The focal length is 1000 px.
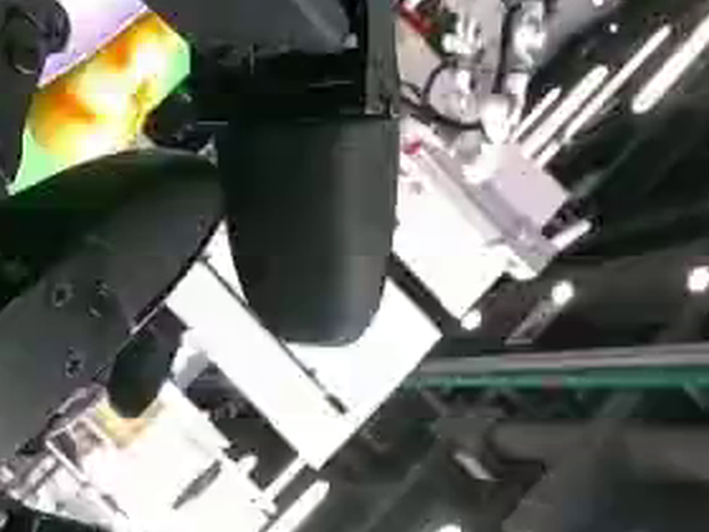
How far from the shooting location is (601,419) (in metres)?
4.070

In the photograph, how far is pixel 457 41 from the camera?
8.359 ft

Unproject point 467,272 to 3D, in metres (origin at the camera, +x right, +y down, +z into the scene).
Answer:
(0.297, 0.012, 2.757)

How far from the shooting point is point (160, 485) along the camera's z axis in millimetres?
2134

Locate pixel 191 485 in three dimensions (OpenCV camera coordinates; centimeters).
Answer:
(-35.3, 46.8, 216.1)

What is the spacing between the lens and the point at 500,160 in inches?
102.89

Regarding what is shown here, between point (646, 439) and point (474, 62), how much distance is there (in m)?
1.826

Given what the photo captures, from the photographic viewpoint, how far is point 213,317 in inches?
106.54

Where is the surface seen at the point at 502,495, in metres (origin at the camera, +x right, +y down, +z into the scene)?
(0.627, 0.987, 4.508)

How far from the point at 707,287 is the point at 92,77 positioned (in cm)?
414.8

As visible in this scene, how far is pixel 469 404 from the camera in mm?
5094

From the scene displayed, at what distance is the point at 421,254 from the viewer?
2.726 metres

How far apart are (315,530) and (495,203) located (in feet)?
10.510

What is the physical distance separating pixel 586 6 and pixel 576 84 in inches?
20.61

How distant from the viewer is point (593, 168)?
19.093 feet

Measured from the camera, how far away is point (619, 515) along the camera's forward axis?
3.704 metres
